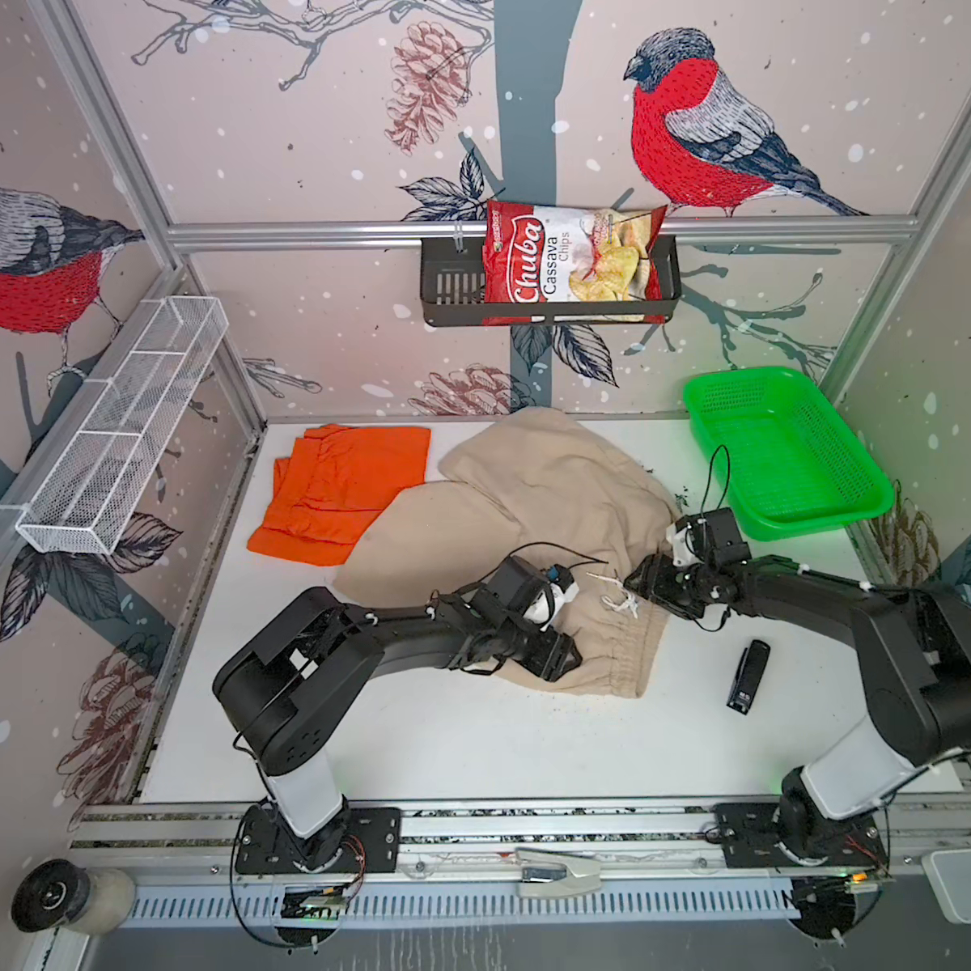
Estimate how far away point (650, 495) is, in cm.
106.7
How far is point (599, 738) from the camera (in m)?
0.836
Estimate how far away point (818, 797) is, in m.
0.636
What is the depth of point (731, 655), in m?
0.911
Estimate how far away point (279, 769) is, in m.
0.479
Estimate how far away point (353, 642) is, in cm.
48.5
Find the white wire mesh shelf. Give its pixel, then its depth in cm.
(178, 341), 92.0 cm
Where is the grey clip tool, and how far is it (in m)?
(544, 873), 0.706 m
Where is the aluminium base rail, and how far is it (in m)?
(650, 861), 0.734 m
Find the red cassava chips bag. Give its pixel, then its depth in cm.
(536, 252), 88.8 cm
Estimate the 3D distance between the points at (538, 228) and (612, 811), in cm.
81.9
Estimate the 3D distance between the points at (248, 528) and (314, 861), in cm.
58.5
